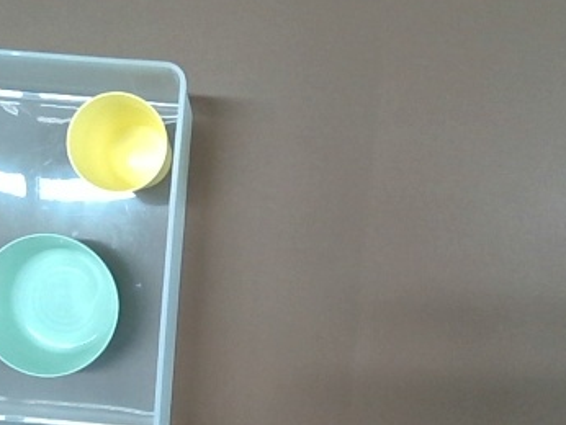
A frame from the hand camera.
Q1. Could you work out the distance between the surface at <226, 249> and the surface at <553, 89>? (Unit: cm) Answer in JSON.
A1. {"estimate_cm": 32.6}

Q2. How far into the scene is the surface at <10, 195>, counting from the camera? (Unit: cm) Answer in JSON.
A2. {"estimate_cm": 57.3}

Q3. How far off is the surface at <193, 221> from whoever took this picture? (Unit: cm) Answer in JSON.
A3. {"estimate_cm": 57.1}

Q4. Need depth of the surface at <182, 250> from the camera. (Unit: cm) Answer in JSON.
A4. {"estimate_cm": 56.9}

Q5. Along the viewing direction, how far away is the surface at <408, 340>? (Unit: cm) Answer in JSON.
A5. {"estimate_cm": 56.4}

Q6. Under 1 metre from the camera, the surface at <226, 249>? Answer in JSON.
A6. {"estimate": true}

